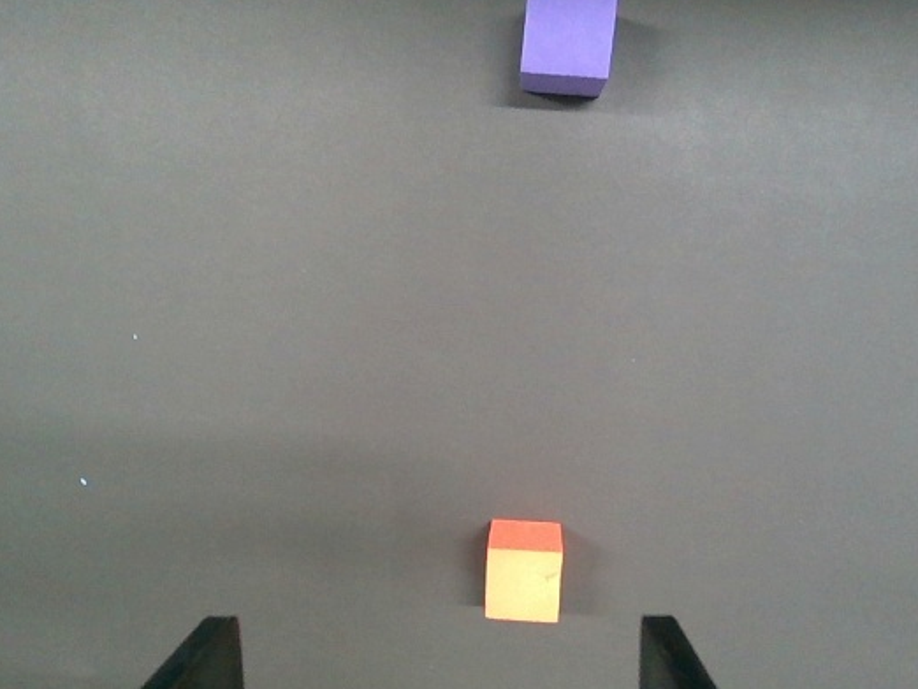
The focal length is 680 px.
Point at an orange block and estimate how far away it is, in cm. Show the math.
Pixel: (524, 547)
Endpoints: (521, 619), (526, 522)
Size in pixels = sqrt((526 - 521)^2 + (619 - 522)^2) = 97 px
True size: about 8.1 cm
Depth = focal length * true size / size in pixels = 680 * 8.1 / 97 = 56.8 cm
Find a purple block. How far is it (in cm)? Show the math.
Pixel: (570, 14)
Endpoints: (525, 33), (613, 42)
Size in pixels = sqrt((613 - 525)^2 + (42 - 33)^2) = 88 px
True size: about 6.0 cm
Depth = focal length * true size / size in pixels = 680 * 6.0 / 88 = 46.4 cm
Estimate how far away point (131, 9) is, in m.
0.537
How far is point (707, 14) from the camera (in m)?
0.505
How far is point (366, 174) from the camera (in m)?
0.550
